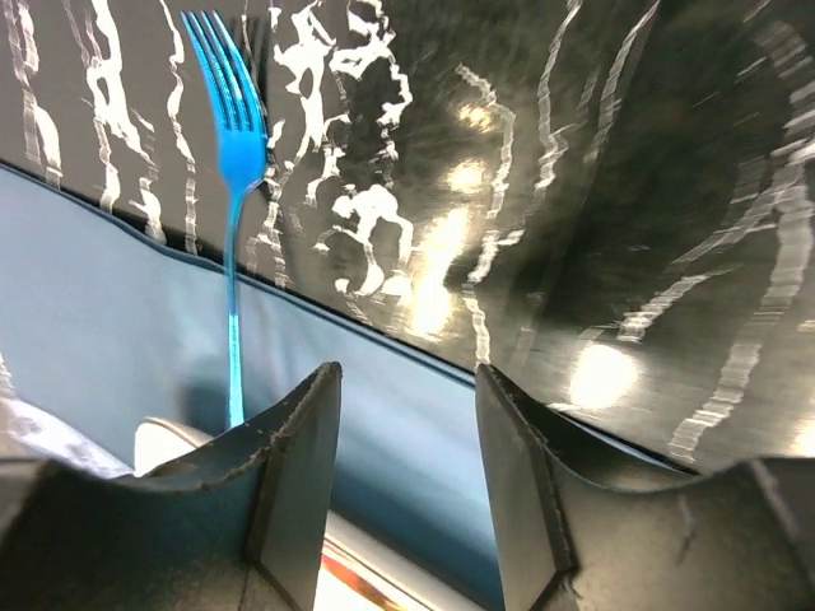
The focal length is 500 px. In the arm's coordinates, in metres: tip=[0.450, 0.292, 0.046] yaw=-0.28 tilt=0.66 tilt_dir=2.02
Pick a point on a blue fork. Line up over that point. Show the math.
Blue fork: at (233, 94)
Where the gripper would land: (452, 332)
Error right in the image ≈ -0.082 m
Error up in the image ≈ 0.079 m
Image right, in the arm's axes = (cos(yaw), sin(yaw)) = (cos(-0.28), sin(-0.28)) = (0.961, -0.276)
Image up, in the arm's axes = (-sin(yaw), cos(yaw)) = (0.276, 0.961)
Move = error right × image right + error up × image up = -0.082 × (0.961, -0.276) + 0.079 × (0.276, 0.961) = (-0.057, 0.099) m
New position = tip + move = (0.450, 0.292) + (-0.057, 0.099) = (0.393, 0.391) m
Length of the move = √((-0.057)² + 0.099²) = 0.114 m
Lined up already (within 0.02 m)? 0.114 ≥ 0.02, so no
